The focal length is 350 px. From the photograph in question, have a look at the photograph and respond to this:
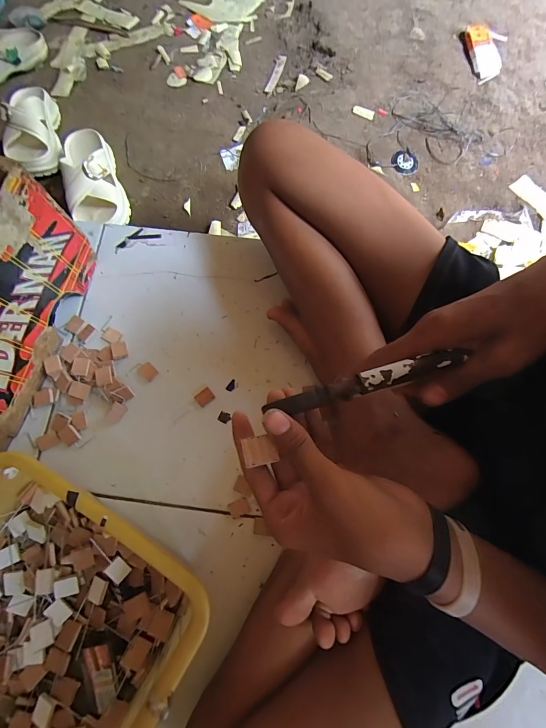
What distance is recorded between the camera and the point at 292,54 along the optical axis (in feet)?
2.69

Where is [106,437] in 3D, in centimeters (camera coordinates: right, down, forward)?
(-22.0, 9.7, 45.8)

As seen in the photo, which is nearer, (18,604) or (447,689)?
(447,689)

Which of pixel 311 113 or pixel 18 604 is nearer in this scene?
pixel 18 604

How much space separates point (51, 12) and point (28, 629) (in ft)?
4.37

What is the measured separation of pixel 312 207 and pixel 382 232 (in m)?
0.09

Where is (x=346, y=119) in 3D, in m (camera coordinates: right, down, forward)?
(0.154, -0.512, 0.724)

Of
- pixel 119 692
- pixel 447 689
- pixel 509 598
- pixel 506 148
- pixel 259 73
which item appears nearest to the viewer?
pixel 509 598

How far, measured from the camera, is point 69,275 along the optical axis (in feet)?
1.57

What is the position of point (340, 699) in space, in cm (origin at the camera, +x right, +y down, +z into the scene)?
(6.0, 29.7, 30.6)

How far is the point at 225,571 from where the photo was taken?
420 mm

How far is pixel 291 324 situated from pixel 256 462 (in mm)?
249

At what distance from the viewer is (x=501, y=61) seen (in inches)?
28.89

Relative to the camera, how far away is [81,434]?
0.46 m

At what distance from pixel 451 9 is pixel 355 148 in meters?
0.45

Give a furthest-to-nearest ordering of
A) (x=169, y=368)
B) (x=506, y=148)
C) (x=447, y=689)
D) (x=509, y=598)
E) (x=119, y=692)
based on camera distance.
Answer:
1. (x=506, y=148)
2. (x=169, y=368)
3. (x=119, y=692)
4. (x=447, y=689)
5. (x=509, y=598)

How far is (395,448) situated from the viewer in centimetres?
34.9

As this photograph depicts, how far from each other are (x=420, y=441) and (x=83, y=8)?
51.54 inches

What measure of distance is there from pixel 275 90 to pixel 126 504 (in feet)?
3.01

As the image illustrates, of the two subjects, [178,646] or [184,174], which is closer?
[178,646]

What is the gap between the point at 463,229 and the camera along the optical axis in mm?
654

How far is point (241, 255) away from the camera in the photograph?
0.53m

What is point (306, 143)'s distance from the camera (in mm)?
401
